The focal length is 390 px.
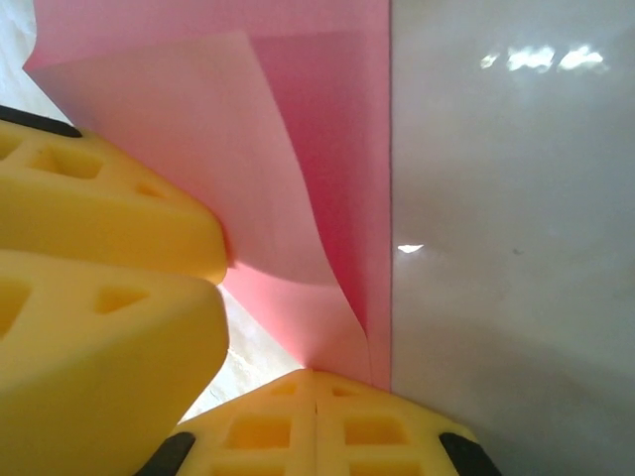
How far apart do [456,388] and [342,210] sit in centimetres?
3.6

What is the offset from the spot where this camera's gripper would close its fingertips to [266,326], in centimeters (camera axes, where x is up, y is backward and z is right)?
(1.5, -0.2, -1.3)

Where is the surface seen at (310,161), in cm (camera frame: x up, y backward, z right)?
(1.4, -6.8, -0.1)

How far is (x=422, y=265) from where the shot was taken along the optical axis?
62mm

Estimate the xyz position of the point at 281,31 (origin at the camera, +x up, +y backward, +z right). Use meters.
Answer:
(0.034, -0.062, -0.006)

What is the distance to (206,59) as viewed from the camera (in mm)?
73

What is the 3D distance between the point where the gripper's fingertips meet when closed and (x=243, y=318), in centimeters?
2.8

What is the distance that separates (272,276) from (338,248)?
0.02 metres

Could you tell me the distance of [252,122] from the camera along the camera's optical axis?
72mm

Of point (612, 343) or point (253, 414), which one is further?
point (253, 414)

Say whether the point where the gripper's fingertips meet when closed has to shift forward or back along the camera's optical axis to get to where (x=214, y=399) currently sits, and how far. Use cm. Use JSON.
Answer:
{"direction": "forward", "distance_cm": 4.5}

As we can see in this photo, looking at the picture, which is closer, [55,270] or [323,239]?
[55,270]

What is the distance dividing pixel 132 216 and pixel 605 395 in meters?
0.07

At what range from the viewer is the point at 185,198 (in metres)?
0.07

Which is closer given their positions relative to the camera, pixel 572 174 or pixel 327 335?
pixel 572 174

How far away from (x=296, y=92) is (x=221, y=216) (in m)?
0.03

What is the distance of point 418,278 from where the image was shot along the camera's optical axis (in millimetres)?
63

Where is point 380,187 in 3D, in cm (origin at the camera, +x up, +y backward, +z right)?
(0.9, -6.2, 1.0)

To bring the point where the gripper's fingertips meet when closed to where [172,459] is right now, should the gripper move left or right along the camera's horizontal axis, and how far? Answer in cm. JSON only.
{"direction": "left", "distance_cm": 2.2}

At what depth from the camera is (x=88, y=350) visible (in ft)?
0.13

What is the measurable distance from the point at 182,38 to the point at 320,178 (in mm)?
40

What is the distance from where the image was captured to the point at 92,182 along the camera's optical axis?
6.3 cm

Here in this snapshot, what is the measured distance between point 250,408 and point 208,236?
3.2cm

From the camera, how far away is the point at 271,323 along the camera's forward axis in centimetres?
9.3

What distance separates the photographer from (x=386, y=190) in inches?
2.41
